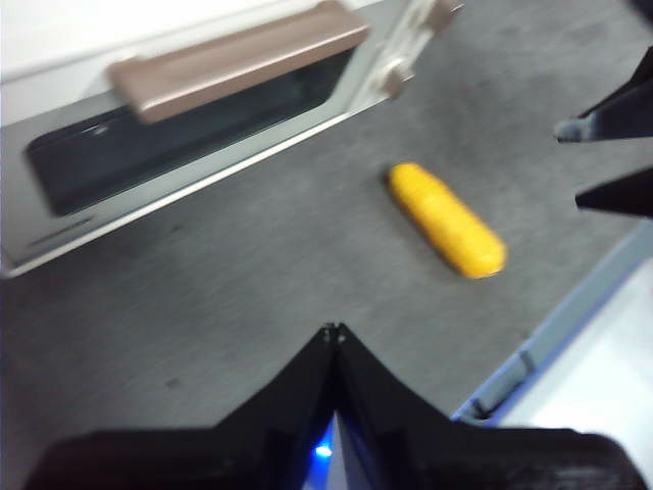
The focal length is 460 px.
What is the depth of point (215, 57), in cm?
21.1
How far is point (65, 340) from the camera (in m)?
0.32
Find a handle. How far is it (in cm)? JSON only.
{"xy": [170, 84], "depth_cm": 19.8}
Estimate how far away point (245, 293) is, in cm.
37.3
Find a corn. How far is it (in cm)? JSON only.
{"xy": [456, 232], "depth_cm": 42.9}
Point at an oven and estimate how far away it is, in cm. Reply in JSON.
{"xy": [137, 102], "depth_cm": 19.0}
